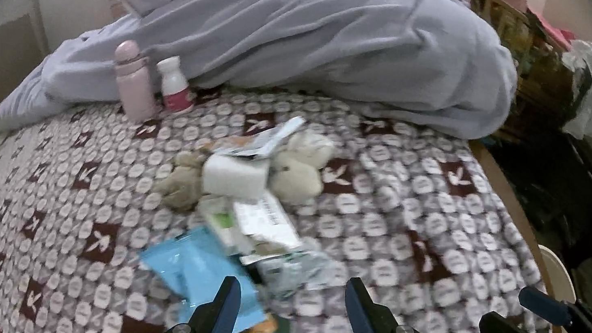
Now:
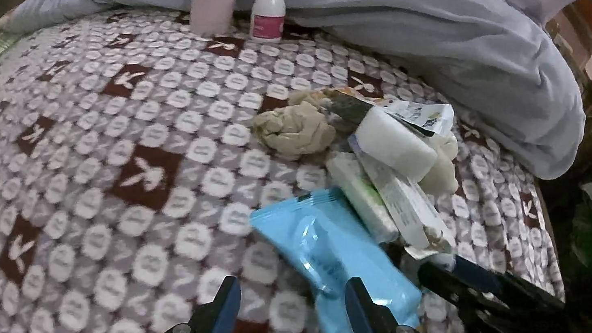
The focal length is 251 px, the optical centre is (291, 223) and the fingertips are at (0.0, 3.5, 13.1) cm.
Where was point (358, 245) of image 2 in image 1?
[205, 261]
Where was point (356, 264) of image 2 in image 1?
[194, 276]
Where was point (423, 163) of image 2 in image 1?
[250, 183]
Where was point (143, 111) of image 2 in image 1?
[97, 198]
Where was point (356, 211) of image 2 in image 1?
[215, 237]
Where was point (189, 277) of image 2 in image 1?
[121, 300]
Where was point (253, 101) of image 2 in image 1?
[165, 171]
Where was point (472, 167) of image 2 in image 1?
[362, 160]
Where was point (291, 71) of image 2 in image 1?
[196, 135]
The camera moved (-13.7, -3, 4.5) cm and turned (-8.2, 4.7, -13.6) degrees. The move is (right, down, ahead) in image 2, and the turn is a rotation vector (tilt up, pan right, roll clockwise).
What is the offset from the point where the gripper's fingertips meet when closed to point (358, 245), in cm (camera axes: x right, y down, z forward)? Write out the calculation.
Same point in image 1: (205, 261)
Lens distortion: small
Corrected for the turn = (205, 261) rotated by (8.2, -4.7, 13.6) degrees = (179, 201)
Disparity in x = 179 - 358 = -179 px
Pixels from centre = 179 - 291 = -112 px
Depth = (focal length * move right - pixels from centre * move ahead) / disparity = (251 * (-13.7) - (-112) * 4.5) / (-179) = (-3438.7 - (-504)) / (-179) = -2934.7 / (-179) = 16.4 cm
Right of the camera = (x - centre x) * depth / focal length = (358 - 291) * 16.4 / 251 = 4.4 cm
Down from the camera = (y - centre y) * depth / focal length = (245 - 223) * 16.4 / 251 = 1.4 cm
From the fingertips = (right, down, depth) - fingertips = (4.4, 1.4, 16.4) - (0.0, 3.5, 13.1) = (4.4, -2.1, 3.3) cm
Would the fingertips close on that exact spot? no
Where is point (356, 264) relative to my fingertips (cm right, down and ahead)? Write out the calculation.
Same point in image 1: (194, 276)
Lens distortion: small
Corrected for the turn = (194, 276) rotated by (8.2, -4.7, 13.6) degrees = (165, 214)
Disparity in x = 165 - 356 = -191 px
Pixels from centre = 165 - 291 = -126 px
Depth = (focal length * move right - pixels from centre * move ahead) / disparity = (251 * (-13.7) - (-126) * 4.5) / (-191) = (-3438.7 - (-567)) / (-191) = -2871.7 / (-191) = 15.0 cm
Right of the camera = (x - centre x) * depth / focal length = (356 - 291) * 15.0 / 251 = 3.9 cm
Down from the camera = (y - centre y) * depth / focal length = (264 - 223) * 15.0 / 251 = 2.5 cm
From the fingertips = (right, down, depth) - fingertips = (3.9, 2.5, 15.0) - (0.0, 3.5, 13.1) = (3.9, -1.0, 1.9) cm
Would the fingertips close on that exact spot? no
